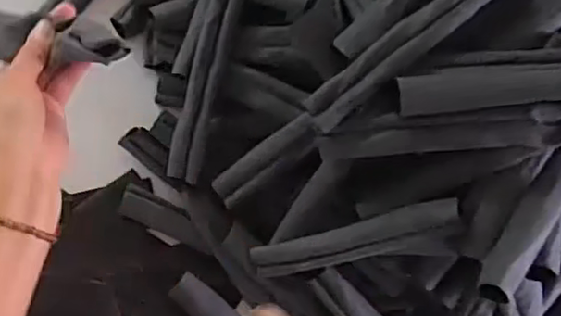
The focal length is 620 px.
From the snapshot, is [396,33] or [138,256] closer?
[396,33]

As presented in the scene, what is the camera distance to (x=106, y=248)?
0.609m

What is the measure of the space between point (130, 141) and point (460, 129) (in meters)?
0.302

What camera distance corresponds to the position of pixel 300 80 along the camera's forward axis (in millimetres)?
615

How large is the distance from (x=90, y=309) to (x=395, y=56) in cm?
36.8

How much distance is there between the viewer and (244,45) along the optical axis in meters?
0.612

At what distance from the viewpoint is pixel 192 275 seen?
0.635 metres

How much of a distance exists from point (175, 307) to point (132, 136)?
18.4cm

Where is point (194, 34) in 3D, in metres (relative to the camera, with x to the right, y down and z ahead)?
(-0.086, -0.120, 0.616)

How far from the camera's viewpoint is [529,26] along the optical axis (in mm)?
557

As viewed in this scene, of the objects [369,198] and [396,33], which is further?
[369,198]

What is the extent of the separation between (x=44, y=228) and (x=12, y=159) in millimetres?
50

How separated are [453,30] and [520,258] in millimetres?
184

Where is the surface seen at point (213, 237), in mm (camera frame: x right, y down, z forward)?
(-69, 81, 630)

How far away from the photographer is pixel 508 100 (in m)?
0.519

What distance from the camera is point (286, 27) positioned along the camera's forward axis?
0.611 m

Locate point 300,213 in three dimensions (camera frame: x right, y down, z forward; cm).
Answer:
(1.6, 5.4, 61.0)

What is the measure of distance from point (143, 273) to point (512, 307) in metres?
0.349

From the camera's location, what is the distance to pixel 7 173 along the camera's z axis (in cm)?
37.3

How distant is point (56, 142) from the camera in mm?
410
